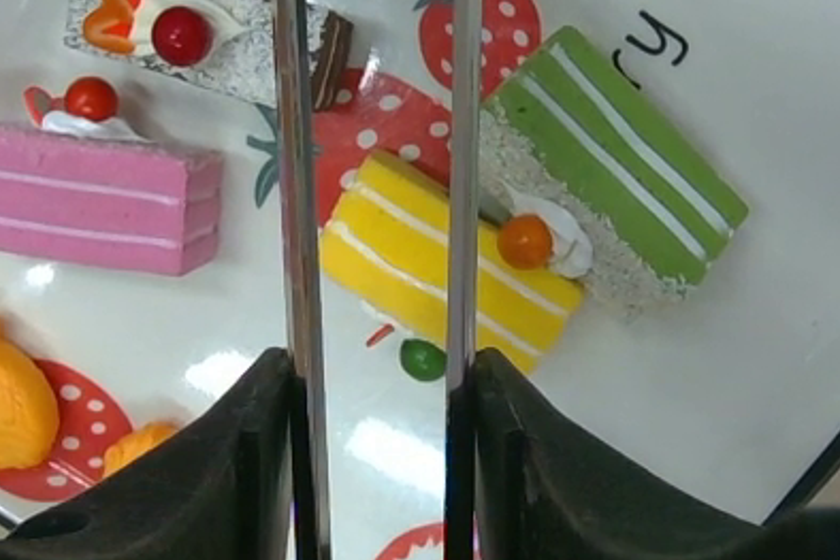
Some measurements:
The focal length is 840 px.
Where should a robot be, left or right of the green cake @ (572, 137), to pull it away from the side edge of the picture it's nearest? left
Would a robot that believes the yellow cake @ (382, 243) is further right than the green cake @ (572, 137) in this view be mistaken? yes
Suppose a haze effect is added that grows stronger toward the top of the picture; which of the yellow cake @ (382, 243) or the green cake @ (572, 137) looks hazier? the green cake
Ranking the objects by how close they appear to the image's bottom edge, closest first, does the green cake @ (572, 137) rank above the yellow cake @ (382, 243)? no
